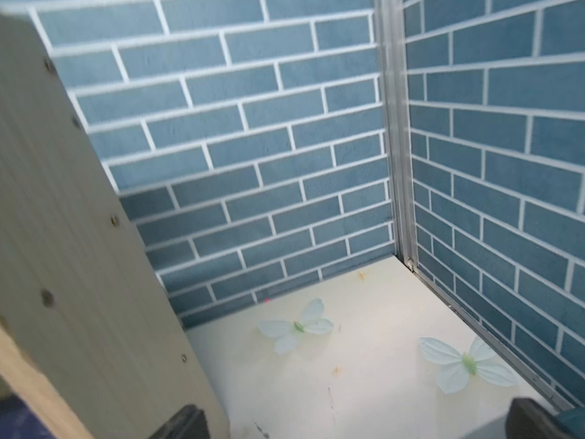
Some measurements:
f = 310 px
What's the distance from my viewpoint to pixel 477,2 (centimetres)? about 32.4 cm
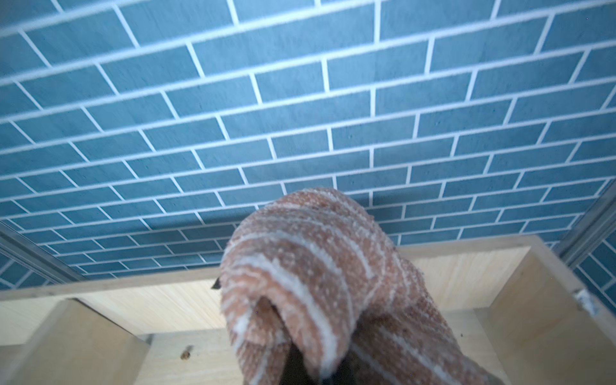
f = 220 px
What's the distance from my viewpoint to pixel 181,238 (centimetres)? about 48.5 cm
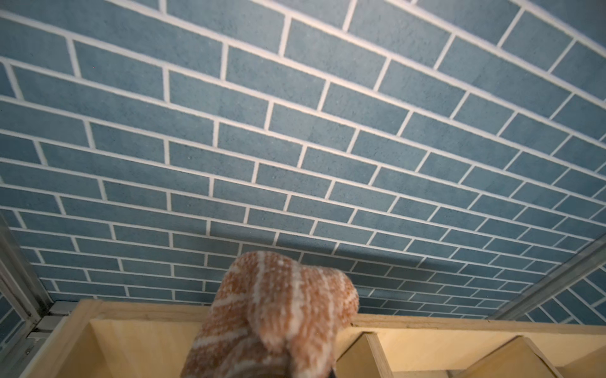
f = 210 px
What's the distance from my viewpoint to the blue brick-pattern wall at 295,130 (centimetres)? about 29.5 cm
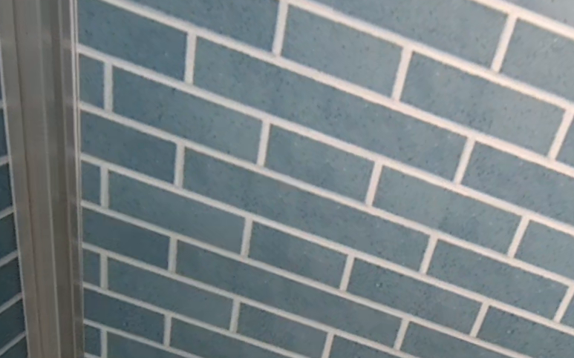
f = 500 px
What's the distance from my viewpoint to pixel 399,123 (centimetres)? about 38.2 cm
